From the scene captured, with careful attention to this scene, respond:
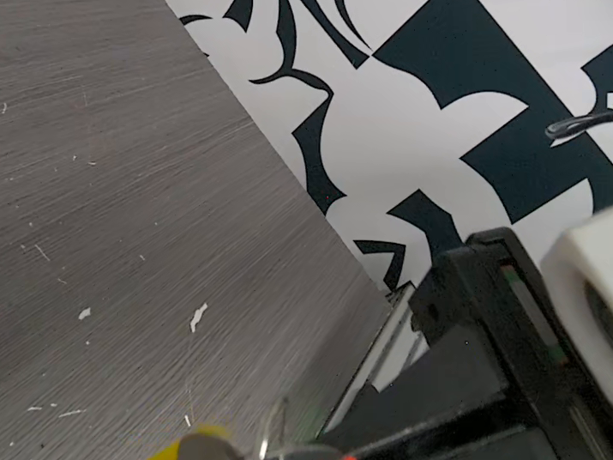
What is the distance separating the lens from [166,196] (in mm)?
576

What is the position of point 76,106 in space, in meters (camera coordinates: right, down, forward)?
(-0.231, -0.116, 0.545)

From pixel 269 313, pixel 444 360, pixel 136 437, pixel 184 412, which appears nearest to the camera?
pixel 444 360

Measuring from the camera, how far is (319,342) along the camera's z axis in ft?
2.073

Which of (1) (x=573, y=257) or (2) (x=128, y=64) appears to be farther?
(2) (x=128, y=64)

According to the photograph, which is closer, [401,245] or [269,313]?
[269,313]

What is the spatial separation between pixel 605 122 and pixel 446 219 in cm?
20.8

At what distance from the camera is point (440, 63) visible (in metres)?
0.709

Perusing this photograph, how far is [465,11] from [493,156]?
16.6 centimetres

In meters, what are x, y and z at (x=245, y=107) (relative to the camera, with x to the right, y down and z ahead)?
(-0.093, -0.173, 0.838)

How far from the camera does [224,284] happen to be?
57.2 centimetres

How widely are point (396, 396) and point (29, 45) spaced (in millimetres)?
528

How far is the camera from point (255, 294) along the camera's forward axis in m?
0.597

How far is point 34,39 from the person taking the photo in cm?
54.9

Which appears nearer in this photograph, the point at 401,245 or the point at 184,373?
the point at 184,373

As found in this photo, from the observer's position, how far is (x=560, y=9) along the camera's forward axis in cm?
63.9

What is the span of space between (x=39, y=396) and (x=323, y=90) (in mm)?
526

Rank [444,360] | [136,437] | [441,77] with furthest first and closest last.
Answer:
1. [441,77]
2. [136,437]
3. [444,360]

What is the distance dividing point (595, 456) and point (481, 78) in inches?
23.45

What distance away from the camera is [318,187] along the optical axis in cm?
83.5

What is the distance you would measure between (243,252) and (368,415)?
46.1 cm

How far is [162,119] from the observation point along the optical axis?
0.629 meters

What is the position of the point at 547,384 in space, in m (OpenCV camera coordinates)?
(0.063, 0.037, 0.165)
